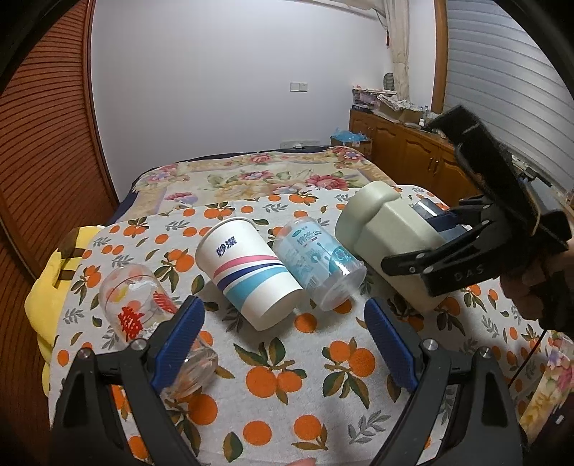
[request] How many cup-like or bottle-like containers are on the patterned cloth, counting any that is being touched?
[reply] There are four containers.
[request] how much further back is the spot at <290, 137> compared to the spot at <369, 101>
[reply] About 0.35 m.
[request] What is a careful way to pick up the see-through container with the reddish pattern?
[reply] Gently, around its middle
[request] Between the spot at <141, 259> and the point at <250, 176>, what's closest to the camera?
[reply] The spot at <141, 259>.
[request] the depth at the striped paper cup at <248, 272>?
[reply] About 0.17 m.
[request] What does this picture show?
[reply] Several cup-like containers lie on a cloth printed with orange fruit and leaves in a room, with a black gripper reaching in from the right.
